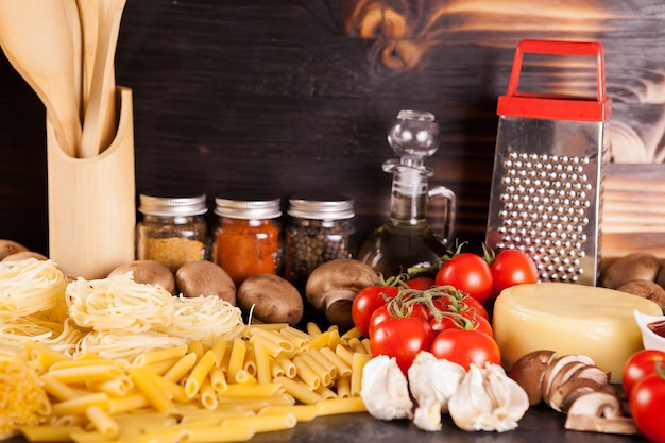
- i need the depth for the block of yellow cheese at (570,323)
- 1014 mm
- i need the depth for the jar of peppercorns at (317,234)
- 1192 mm
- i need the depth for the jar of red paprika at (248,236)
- 1177 mm
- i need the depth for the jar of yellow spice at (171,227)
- 1180 mm
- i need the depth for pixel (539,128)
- 1157 mm
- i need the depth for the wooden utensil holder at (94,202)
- 1148 mm
